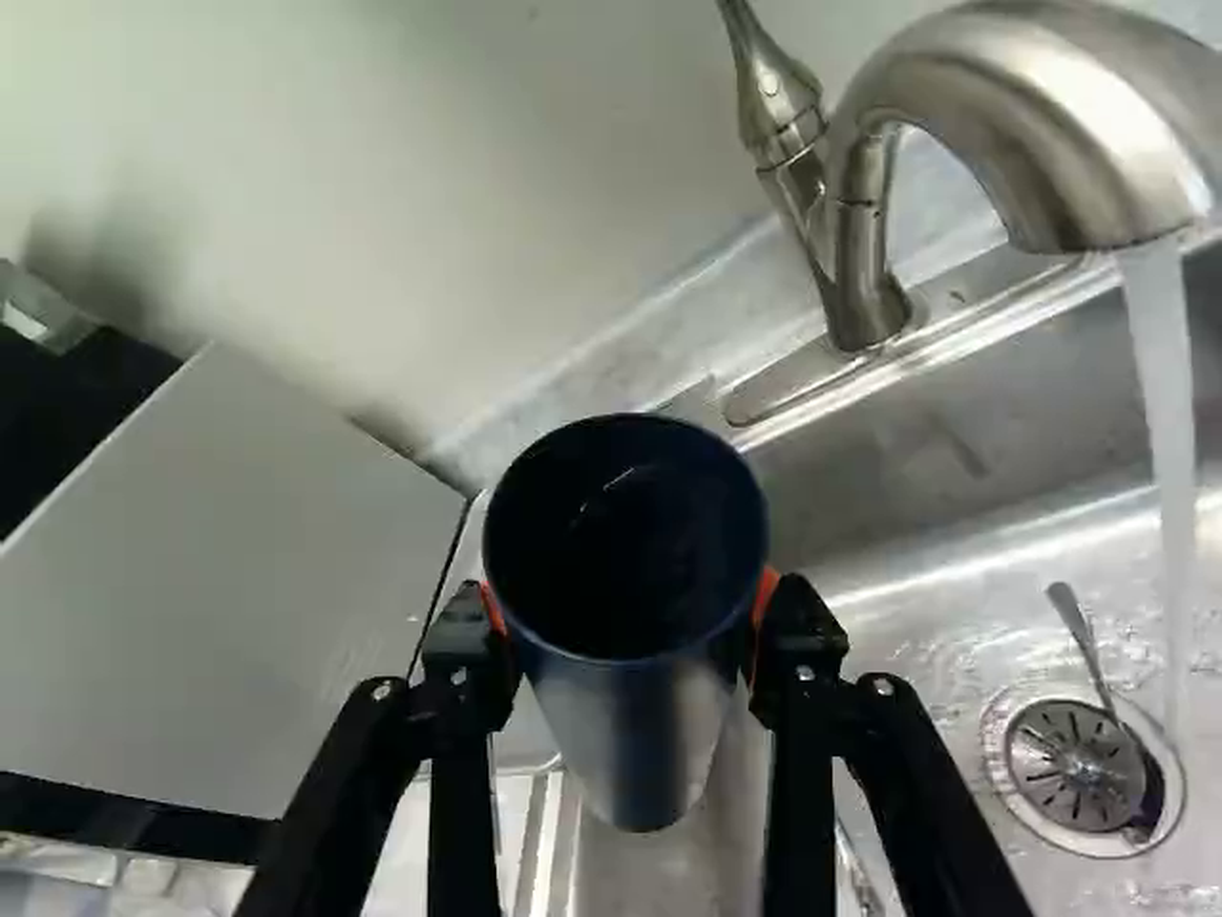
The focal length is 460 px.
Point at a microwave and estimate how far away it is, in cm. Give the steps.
Position in the image: (231, 591)
Edge pixels: (232, 348), (232, 862)
Apparent size = 862 - 348 = 514 px
Physical size ≈ 41.2 cm
Depth = focal length × physical size / apparent size = 460 × 41.2 / 514 = 36.9 cm
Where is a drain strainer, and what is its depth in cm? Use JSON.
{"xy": [1074, 765], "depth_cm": 31.1}
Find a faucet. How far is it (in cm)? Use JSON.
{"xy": [1030, 119], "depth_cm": 10.4}
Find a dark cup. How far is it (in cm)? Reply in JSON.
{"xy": [631, 721], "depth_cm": 10.8}
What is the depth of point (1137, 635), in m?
0.321
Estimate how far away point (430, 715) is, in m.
0.114
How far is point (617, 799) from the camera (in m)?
0.148
